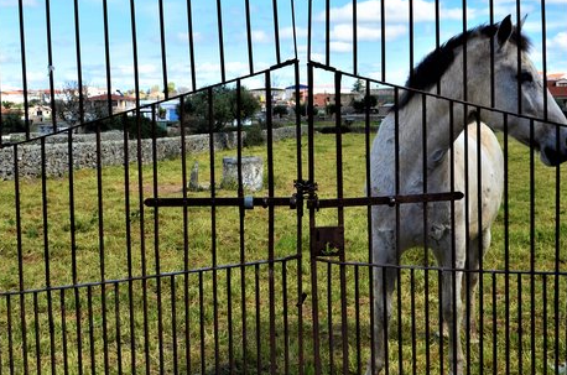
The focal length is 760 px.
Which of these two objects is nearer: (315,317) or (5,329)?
(315,317)

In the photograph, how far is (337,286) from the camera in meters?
7.18

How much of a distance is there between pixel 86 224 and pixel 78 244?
3.79ft

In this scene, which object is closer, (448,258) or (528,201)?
(448,258)

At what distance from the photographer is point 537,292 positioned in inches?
274

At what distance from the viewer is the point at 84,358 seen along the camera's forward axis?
5.38 meters

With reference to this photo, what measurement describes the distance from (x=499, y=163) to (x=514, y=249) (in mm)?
2756

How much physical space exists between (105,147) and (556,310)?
50.5ft

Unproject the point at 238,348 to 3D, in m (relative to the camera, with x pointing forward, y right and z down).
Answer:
(5.62, -0.33, 1.18)

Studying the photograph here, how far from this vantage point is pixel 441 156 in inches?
176

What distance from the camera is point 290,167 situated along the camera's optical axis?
1655 cm

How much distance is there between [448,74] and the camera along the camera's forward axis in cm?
434

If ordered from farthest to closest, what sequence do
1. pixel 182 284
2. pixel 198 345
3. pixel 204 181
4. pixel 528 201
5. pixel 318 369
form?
pixel 204 181, pixel 528 201, pixel 182 284, pixel 198 345, pixel 318 369

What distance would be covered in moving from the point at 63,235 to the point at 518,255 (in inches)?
224

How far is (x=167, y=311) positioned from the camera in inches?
253

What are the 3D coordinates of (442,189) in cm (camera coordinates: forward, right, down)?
(466, 98, 1)

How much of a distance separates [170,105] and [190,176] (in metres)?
10.4

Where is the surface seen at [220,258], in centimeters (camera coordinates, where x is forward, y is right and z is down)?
(874, -71, 80)

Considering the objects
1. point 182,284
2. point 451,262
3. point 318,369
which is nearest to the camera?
point 318,369

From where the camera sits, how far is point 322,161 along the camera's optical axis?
1860cm

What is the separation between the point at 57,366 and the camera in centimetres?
522

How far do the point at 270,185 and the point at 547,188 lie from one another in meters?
10.9

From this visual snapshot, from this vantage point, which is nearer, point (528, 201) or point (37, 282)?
point (37, 282)
